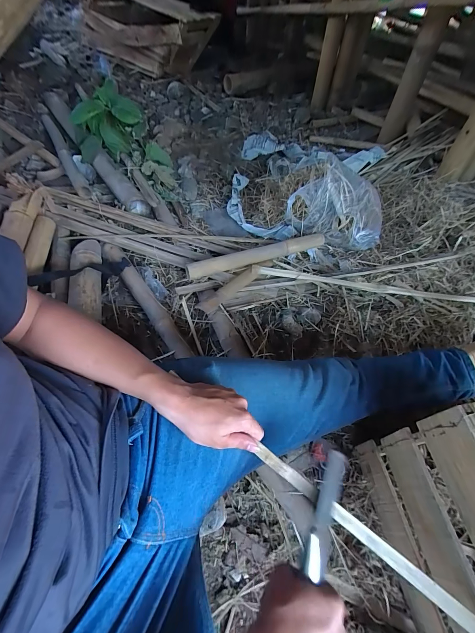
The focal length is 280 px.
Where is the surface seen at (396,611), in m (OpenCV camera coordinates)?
(0.272, 0.505, 0.482)

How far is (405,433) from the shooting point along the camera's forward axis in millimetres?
452

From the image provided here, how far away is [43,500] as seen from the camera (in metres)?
0.231

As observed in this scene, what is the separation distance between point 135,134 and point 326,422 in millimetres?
1168

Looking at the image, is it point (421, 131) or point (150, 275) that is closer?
point (150, 275)

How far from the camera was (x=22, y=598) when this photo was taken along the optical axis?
0.204 metres

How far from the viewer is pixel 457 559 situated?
369 millimetres

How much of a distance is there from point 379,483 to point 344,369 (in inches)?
9.21

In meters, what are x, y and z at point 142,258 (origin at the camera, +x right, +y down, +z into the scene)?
(-0.285, -0.175, 0.847)

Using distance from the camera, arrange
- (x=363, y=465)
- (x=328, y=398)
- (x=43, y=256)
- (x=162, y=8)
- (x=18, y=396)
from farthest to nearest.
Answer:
(x=162, y=8), (x=43, y=256), (x=363, y=465), (x=328, y=398), (x=18, y=396)

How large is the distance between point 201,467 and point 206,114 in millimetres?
1744

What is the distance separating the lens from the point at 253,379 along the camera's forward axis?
1.539ft

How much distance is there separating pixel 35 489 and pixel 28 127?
1.573m

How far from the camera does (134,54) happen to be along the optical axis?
1.743 metres

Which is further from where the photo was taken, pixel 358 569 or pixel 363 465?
pixel 363 465

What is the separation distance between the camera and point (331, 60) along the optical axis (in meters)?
1.460

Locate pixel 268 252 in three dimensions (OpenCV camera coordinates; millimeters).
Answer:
(92, -191, 841)

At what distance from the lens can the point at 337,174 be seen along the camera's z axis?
837 mm

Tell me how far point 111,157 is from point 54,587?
123.5 cm

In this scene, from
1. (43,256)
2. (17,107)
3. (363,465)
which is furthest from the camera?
(17,107)

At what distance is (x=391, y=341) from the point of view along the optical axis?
0.790 meters

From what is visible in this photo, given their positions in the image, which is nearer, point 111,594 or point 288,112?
point 111,594

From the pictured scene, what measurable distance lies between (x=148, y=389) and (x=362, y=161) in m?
1.285
